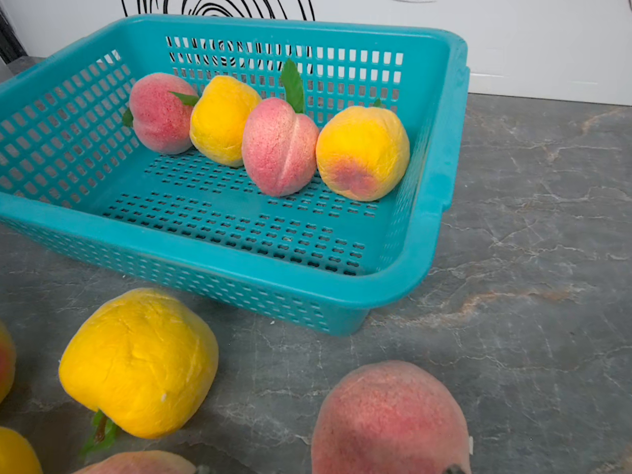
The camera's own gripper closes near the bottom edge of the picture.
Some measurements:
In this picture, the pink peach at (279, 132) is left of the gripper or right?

left

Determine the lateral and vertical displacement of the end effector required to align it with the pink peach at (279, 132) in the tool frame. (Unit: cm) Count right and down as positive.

-4.6, -4.6

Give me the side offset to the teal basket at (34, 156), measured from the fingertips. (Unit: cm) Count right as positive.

-25.9

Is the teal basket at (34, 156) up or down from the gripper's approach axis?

up

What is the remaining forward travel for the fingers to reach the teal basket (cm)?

23.3

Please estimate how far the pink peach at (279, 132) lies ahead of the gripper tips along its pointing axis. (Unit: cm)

22.4

